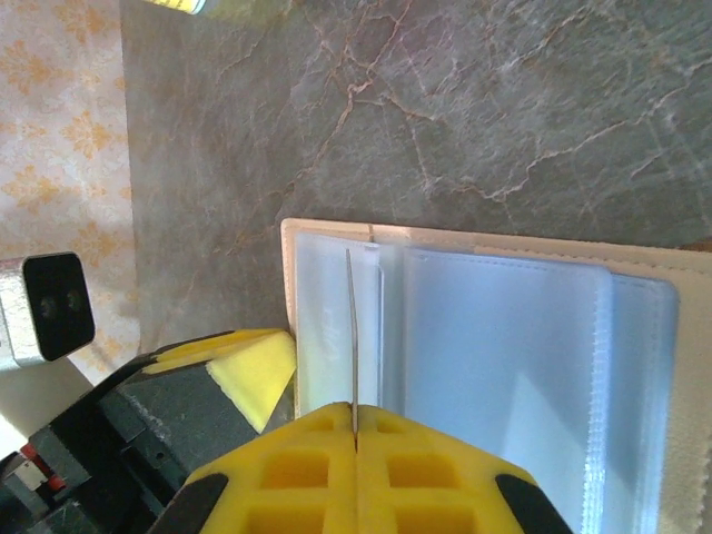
Give me the difference in range between the spot at pixel (253, 396) and the spot at pixel (511, 231), the first being farther. In cm, please. A rough figure will do. Digits only.
Answer:
6
Camera-to-spot at pixel (134, 82) range (cm)? A rough figure will do. Digits only.
Answer:
46
distance from camera to the spot at pixel (553, 150) (cm)? A rough figure will do. Digits only.
Answer:
10
how far between the spot at pixel (388, 257) and the spot at pixel (553, 150)
In cm, please. A rough figure will do. Digits only.
Answer:
6
farther from camera: the spot at pixel (300, 450) or the spot at pixel (388, 257)?
Answer:
spot at pixel (388, 257)
the spot at pixel (373, 26) further than 28 cm from cam
Answer:
no
